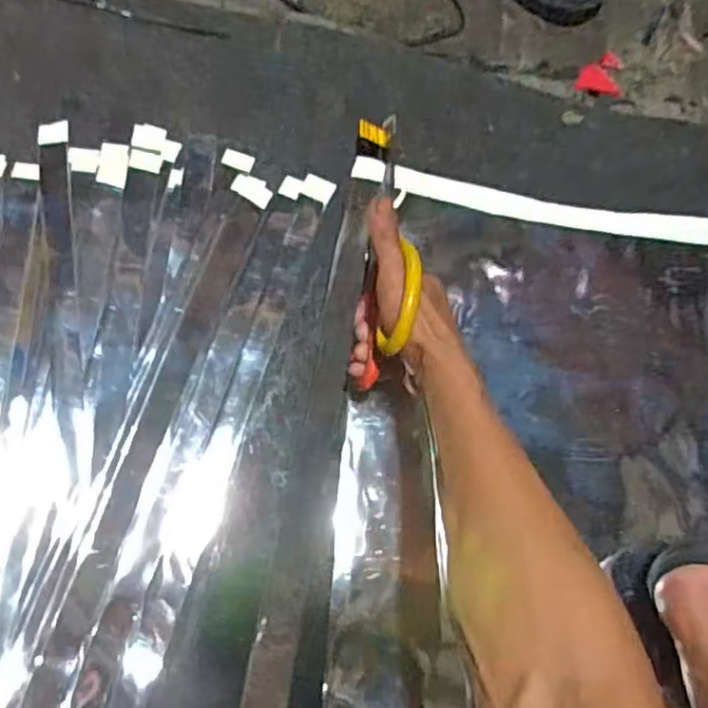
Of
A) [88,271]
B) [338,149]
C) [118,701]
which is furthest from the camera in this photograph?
[338,149]

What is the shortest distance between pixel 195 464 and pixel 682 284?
18.23 inches

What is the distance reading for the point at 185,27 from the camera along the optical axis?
0.634 meters

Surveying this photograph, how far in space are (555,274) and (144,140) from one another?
1.289ft

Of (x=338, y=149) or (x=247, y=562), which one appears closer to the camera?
(x=247, y=562)

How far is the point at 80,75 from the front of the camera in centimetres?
60.6

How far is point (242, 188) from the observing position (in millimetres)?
600

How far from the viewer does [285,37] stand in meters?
0.644

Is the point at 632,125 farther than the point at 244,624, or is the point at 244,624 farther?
the point at 632,125

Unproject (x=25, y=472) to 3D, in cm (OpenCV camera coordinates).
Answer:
(-27.2, 9.9, 49.2)

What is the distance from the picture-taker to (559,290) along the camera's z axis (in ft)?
2.024

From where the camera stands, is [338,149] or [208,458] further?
[338,149]

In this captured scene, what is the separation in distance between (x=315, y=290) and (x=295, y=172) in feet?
0.378

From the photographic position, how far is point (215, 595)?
0.495m

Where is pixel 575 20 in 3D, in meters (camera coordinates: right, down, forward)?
(0.219, -0.336, 0.734)

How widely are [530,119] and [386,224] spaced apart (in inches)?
10.00

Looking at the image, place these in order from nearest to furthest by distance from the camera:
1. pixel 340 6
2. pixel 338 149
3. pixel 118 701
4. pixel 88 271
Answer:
pixel 118 701
pixel 88 271
pixel 338 149
pixel 340 6

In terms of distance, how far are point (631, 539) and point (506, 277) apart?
25.0 centimetres

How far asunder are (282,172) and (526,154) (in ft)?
0.756

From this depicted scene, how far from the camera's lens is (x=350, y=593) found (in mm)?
512

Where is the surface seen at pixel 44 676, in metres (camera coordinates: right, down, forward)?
(-0.236, 0.245, 0.440)

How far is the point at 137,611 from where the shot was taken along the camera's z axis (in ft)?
1.561

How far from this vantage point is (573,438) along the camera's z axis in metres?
0.572
